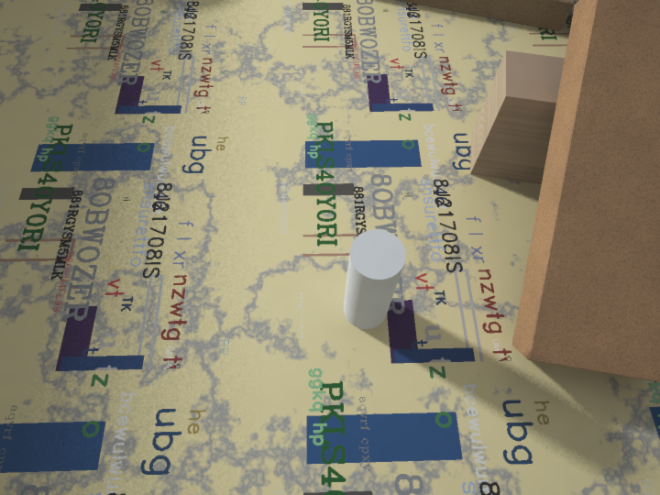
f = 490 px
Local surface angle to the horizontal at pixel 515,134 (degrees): 90
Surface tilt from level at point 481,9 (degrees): 90
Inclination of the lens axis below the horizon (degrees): 63
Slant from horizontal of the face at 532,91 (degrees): 0
